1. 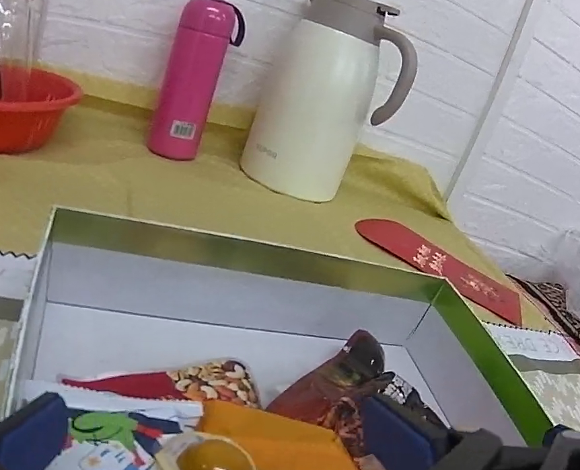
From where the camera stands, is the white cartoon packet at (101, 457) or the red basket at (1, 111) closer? The white cartoon packet, it seems.
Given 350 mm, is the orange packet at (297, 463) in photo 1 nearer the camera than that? Yes
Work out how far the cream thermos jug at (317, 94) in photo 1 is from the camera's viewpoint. 566 mm from the camera.
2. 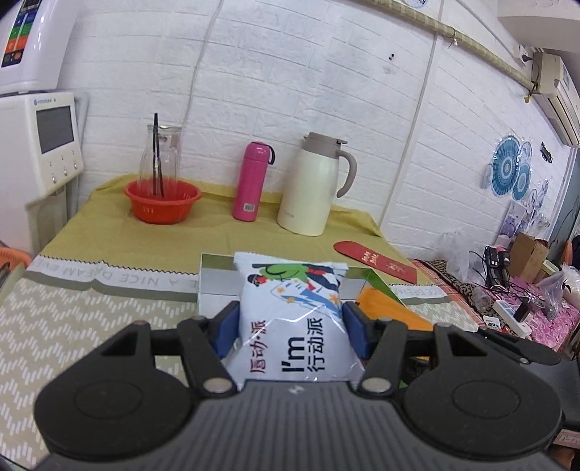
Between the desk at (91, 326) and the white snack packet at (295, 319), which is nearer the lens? Should be the white snack packet.
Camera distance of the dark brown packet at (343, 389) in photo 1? 270 mm, roughly.
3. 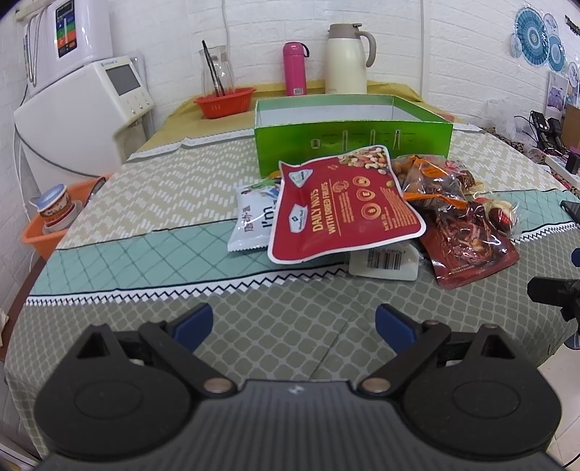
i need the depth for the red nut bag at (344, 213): Around 202 mm.
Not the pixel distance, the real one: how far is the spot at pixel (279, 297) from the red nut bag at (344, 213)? approx 79 mm
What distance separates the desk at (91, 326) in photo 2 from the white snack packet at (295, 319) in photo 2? Straight line: 282 mm.
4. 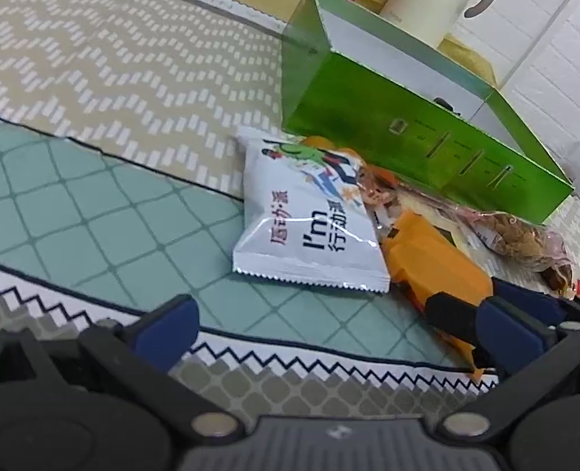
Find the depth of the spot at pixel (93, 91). 229 mm or so.
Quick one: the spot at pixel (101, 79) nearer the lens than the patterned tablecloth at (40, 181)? No
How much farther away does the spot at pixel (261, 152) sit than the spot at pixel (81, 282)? Depth difference is 73 mm.
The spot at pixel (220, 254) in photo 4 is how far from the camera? Estimated at 198 mm.
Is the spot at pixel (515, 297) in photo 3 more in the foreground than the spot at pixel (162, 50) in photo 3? Yes
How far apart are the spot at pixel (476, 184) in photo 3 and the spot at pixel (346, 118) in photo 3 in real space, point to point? approx 299 mm
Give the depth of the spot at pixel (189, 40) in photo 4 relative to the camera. The spot at pixel (189, 40) in photo 4 sits about 329 mm away.
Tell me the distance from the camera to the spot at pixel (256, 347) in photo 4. Estimated at 173 mm.
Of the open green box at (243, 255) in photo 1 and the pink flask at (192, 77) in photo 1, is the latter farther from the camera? Yes
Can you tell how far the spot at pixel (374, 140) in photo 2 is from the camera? Roughly 765 mm from the viewpoint.
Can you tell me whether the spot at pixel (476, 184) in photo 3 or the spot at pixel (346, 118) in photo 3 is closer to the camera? Should be the spot at pixel (476, 184) in photo 3.
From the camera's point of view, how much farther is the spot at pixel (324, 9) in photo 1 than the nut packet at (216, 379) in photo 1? Approximately 278 mm.
